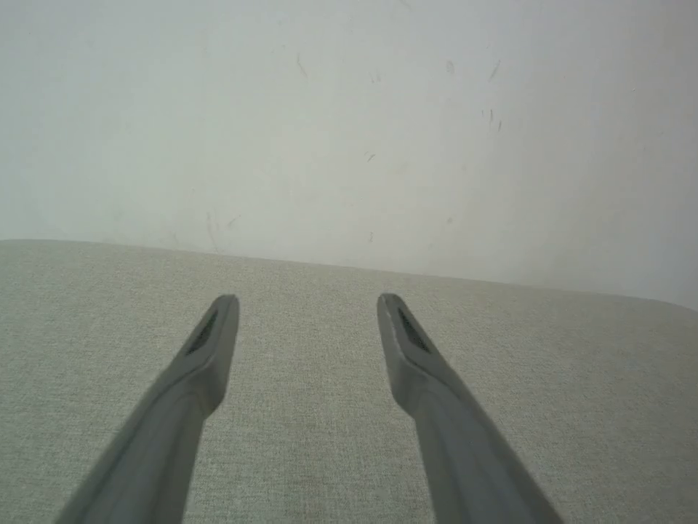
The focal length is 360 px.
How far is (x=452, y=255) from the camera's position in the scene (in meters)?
0.65

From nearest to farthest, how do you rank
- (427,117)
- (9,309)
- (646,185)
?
(9,309), (427,117), (646,185)

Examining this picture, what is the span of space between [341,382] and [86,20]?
1.762ft

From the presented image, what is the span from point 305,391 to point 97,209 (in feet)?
1.60

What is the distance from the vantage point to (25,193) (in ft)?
1.65

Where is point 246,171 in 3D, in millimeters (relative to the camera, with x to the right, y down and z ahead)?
(-158, -139, 534)

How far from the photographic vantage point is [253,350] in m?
0.28

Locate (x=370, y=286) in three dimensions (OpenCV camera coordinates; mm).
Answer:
(23, 27, 403)

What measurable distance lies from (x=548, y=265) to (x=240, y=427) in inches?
25.47

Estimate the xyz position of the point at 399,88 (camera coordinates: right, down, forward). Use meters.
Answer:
(0.071, -0.246, 0.504)

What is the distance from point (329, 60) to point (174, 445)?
51.5 centimetres

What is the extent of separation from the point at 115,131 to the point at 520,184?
63.0cm

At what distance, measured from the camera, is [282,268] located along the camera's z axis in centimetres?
41.1

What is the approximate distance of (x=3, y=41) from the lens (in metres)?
0.41

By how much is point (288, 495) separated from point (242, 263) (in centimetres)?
26.4

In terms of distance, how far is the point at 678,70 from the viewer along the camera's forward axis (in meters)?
0.54

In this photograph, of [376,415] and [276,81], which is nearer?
[376,415]

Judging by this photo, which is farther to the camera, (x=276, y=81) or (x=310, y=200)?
(x=310, y=200)

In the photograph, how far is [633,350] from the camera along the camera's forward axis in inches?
14.70

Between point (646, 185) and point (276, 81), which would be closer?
point (276, 81)

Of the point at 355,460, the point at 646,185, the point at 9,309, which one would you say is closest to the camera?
the point at 355,460

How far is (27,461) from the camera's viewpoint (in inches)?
7.39

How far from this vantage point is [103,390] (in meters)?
0.23
